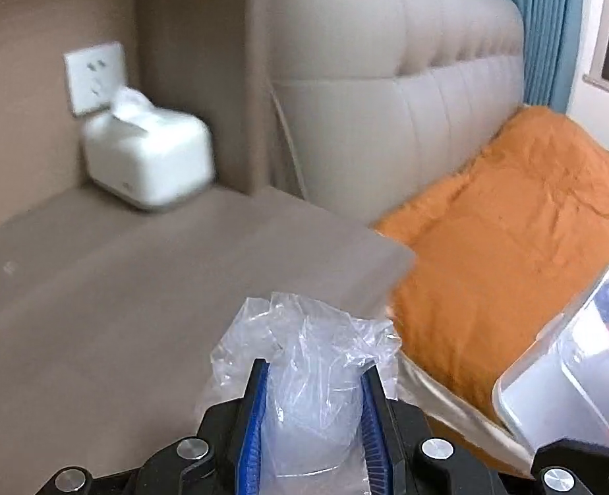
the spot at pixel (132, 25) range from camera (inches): 18.2
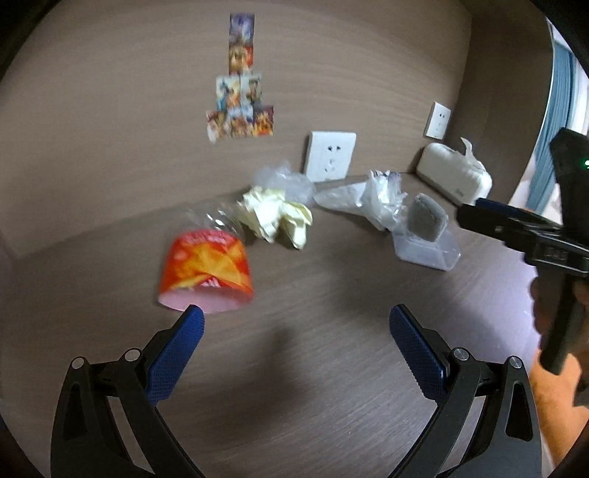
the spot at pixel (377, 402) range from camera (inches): 5.2
